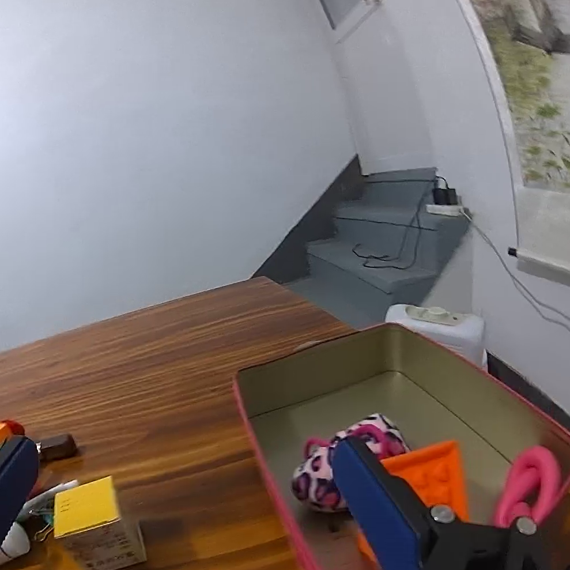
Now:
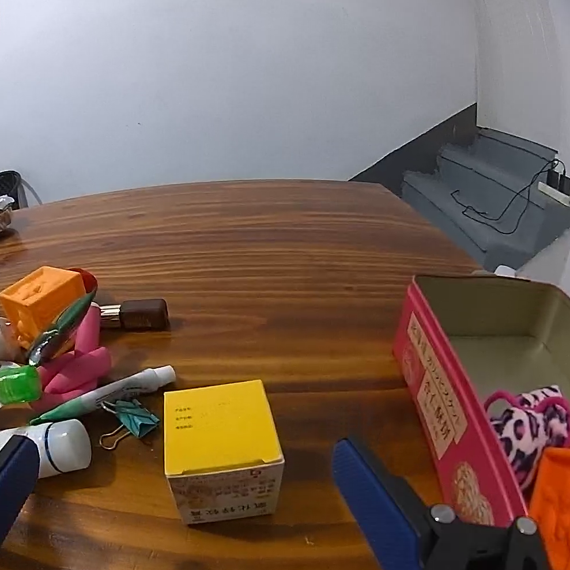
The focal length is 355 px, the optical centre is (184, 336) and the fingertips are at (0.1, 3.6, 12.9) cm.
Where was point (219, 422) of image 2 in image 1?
[85, 503]
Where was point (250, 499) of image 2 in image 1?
[119, 550]
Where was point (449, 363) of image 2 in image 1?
[254, 435]
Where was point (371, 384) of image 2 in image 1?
[224, 460]
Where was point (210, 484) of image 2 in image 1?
[84, 540]
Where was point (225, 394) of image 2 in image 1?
[90, 486]
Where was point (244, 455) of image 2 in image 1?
[97, 519]
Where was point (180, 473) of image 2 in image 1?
[62, 535]
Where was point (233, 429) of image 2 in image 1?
[92, 505]
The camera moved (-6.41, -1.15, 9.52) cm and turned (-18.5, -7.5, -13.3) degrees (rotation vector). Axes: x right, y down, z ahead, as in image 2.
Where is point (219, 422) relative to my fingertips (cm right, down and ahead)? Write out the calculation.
Match in image 1: (85, 503)
Lens distortion: too large to triangulate
Depth: about 13.8 cm
Right of the camera = (x - centre x) * depth / focal length = (219 - 184) * 13.8 / 355 = 1.4 cm
Down from the camera = (y - centre y) * depth / focal length = (422 - 336) * 13.8 / 355 = 3.3 cm
From the fingertips = (right, down, depth) - fingertips = (1.4, 3.3, 13.8) - (0.1, 3.6, 12.9) = (1.3, -0.3, 0.9) cm
Would closing now pinch that exact spot? maybe
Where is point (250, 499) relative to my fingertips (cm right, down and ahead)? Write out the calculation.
Match in image 1: (119, 550)
Lens distortion: too large to triangulate
Depth: about 13.8 cm
Right of the camera: about 2.9 cm
Down from the camera: about 7.0 cm
From the fingertips = (right, down, depth) - fingertips = (2.9, 7.0, 13.8) - (0.1, 3.6, 12.9) = (2.8, 3.4, 0.9) cm
Would closing now pinch that exact spot? no
